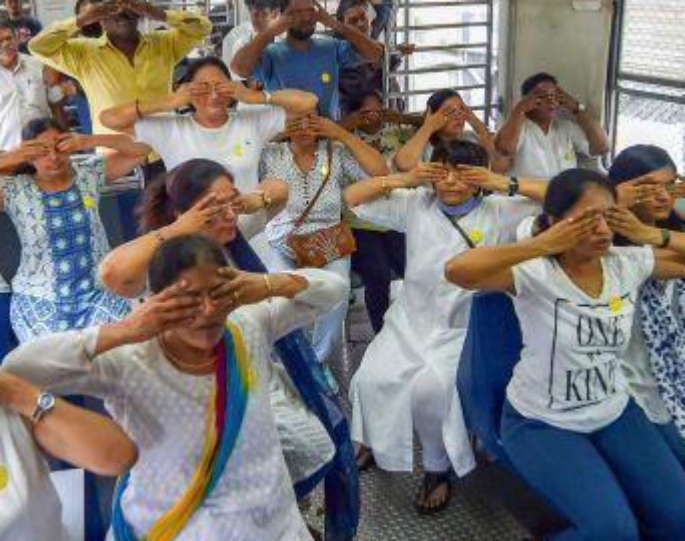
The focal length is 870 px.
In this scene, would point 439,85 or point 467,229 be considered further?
point 439,85

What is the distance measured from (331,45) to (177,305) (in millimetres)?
3862

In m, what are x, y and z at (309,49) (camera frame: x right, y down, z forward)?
(-0.22, -1.46, 5.75)

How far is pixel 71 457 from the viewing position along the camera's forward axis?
220 centimetres

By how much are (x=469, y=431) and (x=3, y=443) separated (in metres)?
2.08

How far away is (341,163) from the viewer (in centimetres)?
463

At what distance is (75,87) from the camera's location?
716cm

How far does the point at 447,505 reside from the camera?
4027 millimetres

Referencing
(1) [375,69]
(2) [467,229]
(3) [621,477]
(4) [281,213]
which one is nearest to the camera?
(3) [621,477]

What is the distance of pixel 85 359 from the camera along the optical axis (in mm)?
2376

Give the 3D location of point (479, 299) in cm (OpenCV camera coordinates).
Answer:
(52, 11, 328)

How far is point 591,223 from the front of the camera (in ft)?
9.85

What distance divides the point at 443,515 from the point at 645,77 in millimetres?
3653

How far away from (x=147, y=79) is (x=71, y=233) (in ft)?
5.59

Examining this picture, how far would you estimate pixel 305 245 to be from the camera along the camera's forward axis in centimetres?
449

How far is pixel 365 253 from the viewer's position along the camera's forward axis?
515cm

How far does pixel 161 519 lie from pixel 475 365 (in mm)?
1446

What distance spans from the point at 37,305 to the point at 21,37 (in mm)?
4804

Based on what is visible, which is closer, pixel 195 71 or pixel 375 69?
pixel 195 71

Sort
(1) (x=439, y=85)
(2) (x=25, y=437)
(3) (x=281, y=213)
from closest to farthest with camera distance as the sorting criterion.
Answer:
(2) (x=25, y=437), (3) (x=281, y=213), (1) (x=439, y=85)

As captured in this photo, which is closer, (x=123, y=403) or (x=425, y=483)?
(x=123, y=403)

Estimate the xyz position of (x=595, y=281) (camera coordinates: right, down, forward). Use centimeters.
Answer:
(92, 4, 316)

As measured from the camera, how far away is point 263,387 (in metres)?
2.57
